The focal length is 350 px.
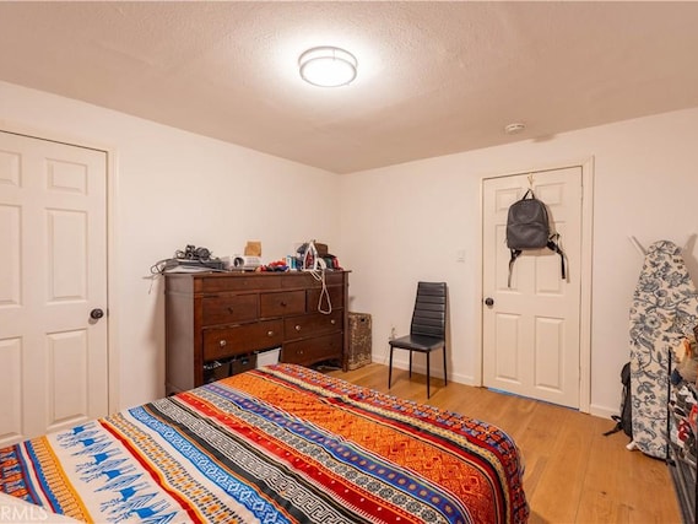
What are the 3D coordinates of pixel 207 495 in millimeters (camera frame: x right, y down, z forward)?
(-404, 668, 1018)

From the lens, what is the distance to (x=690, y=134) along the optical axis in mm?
2481

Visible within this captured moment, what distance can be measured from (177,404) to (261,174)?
2.57 m

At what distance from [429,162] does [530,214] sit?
47.9 inches

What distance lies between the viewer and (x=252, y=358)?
9.96 ft

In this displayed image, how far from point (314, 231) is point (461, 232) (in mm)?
1707

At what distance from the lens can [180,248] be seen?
3.04 meters

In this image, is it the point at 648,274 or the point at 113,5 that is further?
the point at 648,274

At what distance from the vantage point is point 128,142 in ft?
8.90

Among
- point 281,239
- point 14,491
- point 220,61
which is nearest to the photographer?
point 14,491

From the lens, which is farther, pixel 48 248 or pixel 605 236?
pixel 605 236

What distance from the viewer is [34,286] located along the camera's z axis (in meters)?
2.33

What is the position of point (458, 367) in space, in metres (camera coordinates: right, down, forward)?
(1.12, 1.09, 3.64)

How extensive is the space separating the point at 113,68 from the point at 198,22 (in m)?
0.76

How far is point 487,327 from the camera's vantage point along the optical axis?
3.46m

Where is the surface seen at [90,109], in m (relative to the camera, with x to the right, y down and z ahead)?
(-1.83, -1.08, 2.52)

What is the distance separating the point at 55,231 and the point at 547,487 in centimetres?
346

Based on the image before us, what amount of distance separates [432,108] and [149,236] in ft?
7.84

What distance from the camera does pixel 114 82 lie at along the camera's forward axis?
220 centimetres

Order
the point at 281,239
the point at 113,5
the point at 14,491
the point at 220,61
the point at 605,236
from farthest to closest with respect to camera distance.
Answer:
the point at 281,239 → the point at 605,236 → the point at 220,61 → the point at 113,5 → the point at 14,491

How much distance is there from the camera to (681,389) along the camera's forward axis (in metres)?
1.74

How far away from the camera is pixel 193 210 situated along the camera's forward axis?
10.2 feet

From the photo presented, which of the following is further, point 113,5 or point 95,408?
point 95,408
